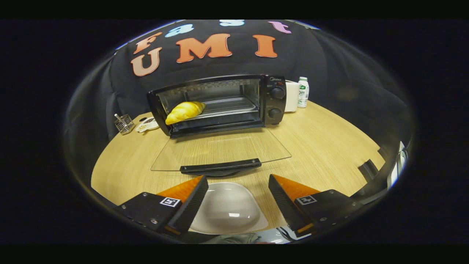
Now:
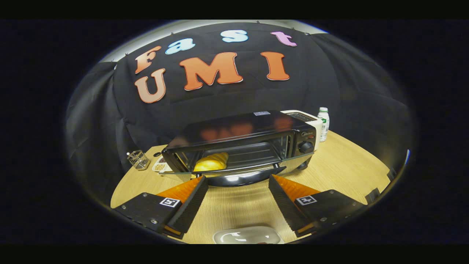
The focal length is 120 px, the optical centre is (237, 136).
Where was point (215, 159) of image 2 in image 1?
[192, 103]
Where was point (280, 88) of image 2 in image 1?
[267, 63]
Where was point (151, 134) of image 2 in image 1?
[140, 105]
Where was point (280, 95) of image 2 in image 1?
[266, 70]
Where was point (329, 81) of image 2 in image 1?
[318, 64]
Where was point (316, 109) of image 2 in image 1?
hidden
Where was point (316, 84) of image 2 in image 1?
[303, 64]
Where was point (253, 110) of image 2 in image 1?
hidden
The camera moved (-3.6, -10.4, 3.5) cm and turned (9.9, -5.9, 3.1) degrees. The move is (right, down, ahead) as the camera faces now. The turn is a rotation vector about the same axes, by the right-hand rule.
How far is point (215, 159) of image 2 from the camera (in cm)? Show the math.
In image 1: (192, 103)
Lens distortion: too large to triangulate
Estimated depth ≈ 30.4 cm
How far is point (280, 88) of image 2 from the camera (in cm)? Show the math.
In image 1: (267, 63)
Lens distortion: too large to triangulate
Estimated depth ≈ 73.3 cm
